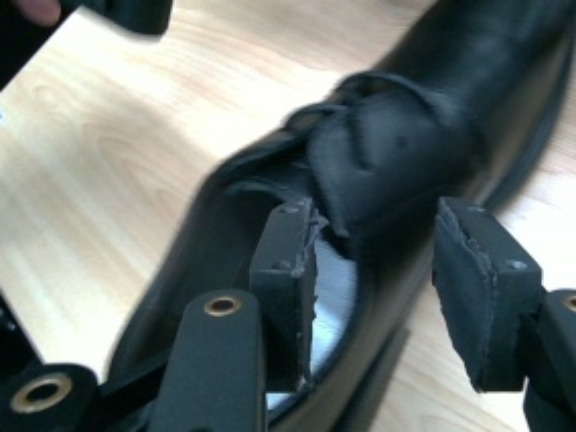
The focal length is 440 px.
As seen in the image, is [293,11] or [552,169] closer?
[552,169]

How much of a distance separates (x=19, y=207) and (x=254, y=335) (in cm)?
37.3

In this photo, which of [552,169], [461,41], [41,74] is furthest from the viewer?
[41,74]

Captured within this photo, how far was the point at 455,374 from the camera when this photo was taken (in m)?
0.187

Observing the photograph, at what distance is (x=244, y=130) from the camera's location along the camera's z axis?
0.980 feet

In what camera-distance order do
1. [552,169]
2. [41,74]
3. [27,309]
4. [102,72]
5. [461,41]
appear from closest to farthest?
[461,41]
[552,169]
[27,309]
[102,72]
[41,74]

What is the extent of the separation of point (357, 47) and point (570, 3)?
0.125 m

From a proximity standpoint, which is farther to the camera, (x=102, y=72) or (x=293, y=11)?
(x=102, y=72)

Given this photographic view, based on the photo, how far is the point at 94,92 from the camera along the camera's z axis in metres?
0.393

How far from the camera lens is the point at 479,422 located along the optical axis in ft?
0.576

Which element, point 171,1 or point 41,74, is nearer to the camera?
point 171,1

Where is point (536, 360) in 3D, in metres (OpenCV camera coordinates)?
(0.040, 0.023, 0.067)

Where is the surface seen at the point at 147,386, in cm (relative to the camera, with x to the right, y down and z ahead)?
(-2.1, 2.5, 6.8)

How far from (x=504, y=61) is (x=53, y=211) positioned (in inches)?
12.83

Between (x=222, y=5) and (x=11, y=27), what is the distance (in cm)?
25.1

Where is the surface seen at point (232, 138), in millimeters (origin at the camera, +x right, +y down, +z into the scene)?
(-36, -52, 301)

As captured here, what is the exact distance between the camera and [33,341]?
1.015 ft

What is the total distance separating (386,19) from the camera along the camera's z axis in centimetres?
28.2

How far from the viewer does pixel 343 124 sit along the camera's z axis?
15.4 cm

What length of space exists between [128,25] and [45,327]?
219 mm

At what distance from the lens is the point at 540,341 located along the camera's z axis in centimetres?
6.5

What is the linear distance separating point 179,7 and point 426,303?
33.0cm

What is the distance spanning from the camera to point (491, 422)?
0.569 feet
